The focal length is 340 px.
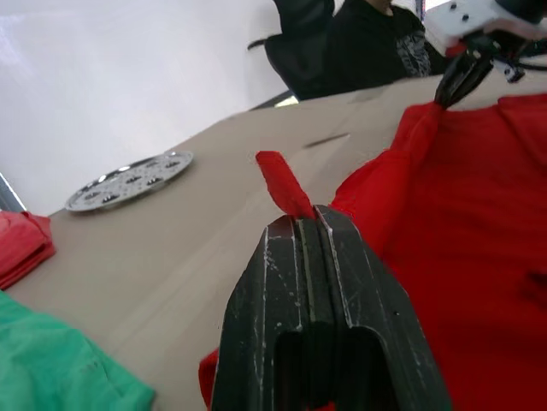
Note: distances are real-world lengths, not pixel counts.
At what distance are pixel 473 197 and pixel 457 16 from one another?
6.58 inches

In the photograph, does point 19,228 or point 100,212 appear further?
point 100,212

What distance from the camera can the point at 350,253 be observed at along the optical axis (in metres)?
0.07

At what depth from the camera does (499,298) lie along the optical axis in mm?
158

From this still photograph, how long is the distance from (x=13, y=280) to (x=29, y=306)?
7.1 centimetres

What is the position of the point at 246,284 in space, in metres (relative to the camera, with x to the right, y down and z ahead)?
(-0.005, 0.016, 0.066)

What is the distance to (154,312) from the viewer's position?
0.765 feet

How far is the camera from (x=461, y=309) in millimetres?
158

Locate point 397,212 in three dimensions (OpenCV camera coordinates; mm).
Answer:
(79, 5, 214)

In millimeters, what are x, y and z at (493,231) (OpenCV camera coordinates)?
(132, 16, 200)

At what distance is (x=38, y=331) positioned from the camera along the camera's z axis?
8.62 inches

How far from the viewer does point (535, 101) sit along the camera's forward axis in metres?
0.34

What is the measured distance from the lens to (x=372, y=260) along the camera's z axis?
67 mm

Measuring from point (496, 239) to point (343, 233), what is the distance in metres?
0.17

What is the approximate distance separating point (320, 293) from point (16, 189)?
771mm

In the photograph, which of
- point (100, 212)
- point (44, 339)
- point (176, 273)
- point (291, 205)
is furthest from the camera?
point (100, 212)

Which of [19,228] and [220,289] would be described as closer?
[220,289]

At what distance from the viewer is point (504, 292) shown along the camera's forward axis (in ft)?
0.53

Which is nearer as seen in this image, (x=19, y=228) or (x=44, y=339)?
(x=44, y=339)

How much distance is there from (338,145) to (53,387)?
0.37m

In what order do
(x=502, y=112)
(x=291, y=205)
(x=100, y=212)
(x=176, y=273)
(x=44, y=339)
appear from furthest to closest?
(x=100, y=212), (x=502, y=112), (x=176, y=273), (x=44, y=339), (x=291, y=205)

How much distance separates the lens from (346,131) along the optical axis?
0.47m

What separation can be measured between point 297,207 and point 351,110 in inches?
20.57
